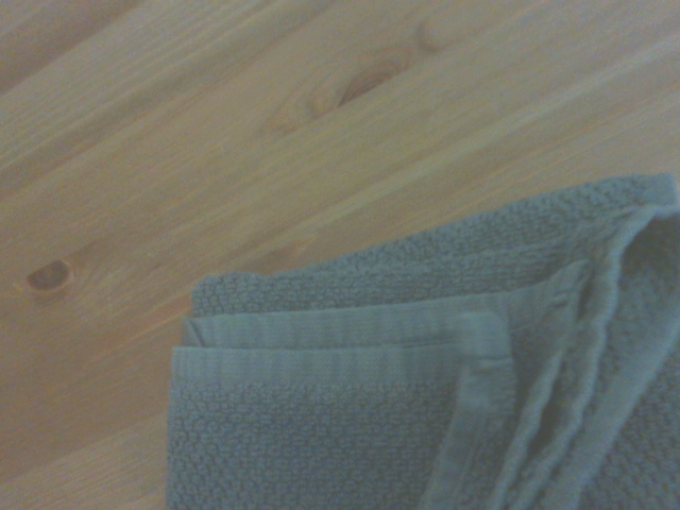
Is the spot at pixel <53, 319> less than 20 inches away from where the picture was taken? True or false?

True.

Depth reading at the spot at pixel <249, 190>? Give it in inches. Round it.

12

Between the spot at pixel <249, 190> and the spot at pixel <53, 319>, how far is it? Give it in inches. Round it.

5

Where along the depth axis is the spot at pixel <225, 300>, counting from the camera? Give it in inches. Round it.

11

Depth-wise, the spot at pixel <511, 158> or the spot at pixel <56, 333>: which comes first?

spot at pixel <511, 158>

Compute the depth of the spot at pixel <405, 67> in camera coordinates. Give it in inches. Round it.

11

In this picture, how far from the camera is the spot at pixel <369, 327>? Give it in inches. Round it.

11

